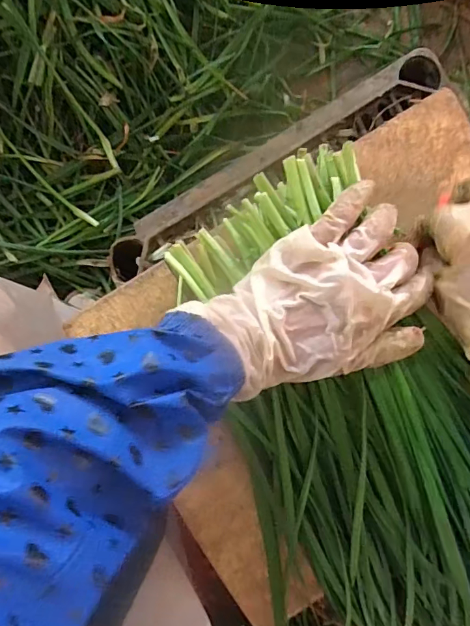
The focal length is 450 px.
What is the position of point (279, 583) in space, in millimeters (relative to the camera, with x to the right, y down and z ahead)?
(35, 214, 354)

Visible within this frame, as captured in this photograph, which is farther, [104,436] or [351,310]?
[351,310]

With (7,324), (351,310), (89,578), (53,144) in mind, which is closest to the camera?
(89,578)

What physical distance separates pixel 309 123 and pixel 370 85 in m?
0.062

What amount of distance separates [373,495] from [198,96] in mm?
511

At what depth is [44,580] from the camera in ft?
0.546

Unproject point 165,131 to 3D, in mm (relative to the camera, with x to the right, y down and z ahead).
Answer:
(-89, -234, 575)

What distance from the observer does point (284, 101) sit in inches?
24.51

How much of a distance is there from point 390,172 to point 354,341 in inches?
6.53

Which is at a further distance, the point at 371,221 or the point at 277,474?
the point at 277,474

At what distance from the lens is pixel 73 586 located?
17.4 cm

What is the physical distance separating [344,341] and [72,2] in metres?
0.482

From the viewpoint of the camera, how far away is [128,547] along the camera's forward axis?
203 mm

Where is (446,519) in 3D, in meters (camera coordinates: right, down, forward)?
(0.154, 0.150, 0.325)

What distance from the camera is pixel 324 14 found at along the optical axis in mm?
636

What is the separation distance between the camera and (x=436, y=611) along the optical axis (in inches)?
14.12

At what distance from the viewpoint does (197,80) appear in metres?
0.575

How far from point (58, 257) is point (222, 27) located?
36.8cm

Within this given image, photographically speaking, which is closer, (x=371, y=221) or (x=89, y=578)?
(x=89, y=578)

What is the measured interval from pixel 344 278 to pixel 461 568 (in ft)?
0.801

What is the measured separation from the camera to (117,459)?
19.4 cm

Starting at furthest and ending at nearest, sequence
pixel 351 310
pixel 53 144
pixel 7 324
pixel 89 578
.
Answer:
1. pixel 53 144
2. pixel 7 324
3. pixel 351 310
4. pixel 89 578

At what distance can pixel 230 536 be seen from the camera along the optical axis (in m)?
0.354
